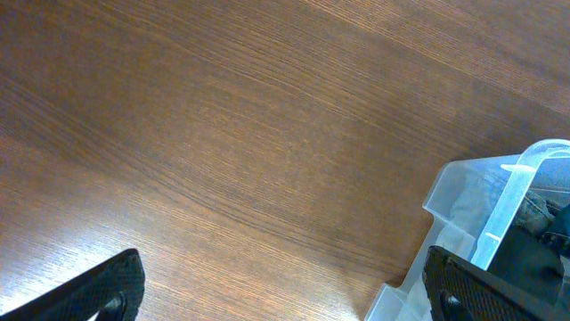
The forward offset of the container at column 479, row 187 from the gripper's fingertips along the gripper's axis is 17.4 centimeters.
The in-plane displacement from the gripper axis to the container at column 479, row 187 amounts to 19.3 centimeters to the right and 7.7 centimeters down.
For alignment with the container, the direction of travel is right.
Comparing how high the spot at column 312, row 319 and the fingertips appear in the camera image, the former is lower.
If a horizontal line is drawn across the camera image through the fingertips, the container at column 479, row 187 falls above it.
